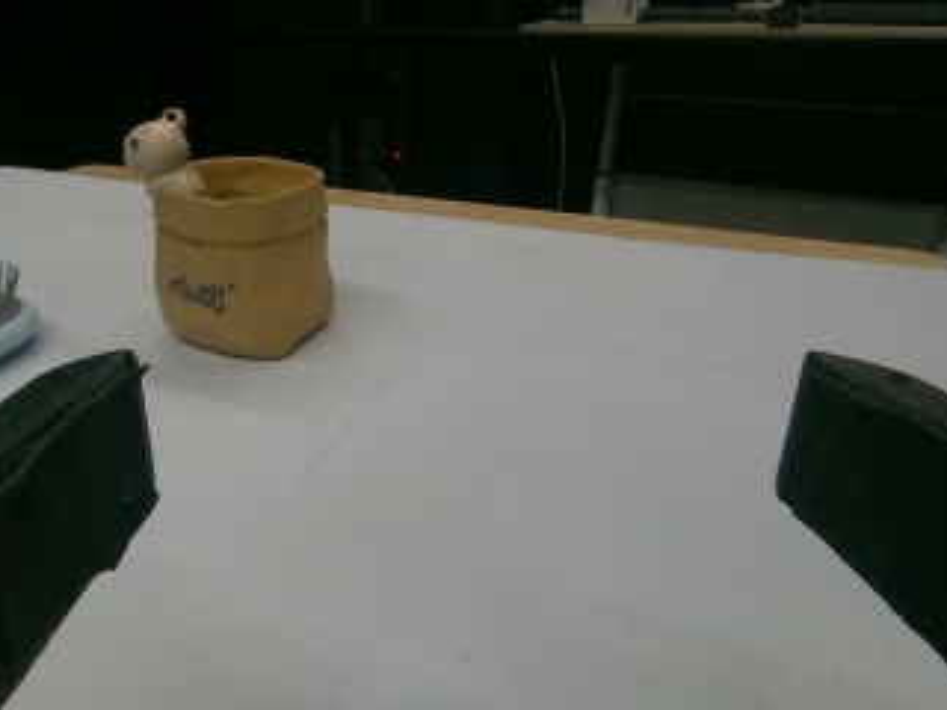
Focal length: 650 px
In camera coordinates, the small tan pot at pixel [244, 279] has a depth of 278 millimetres.
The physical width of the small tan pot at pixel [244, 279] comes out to 76 millimetres.
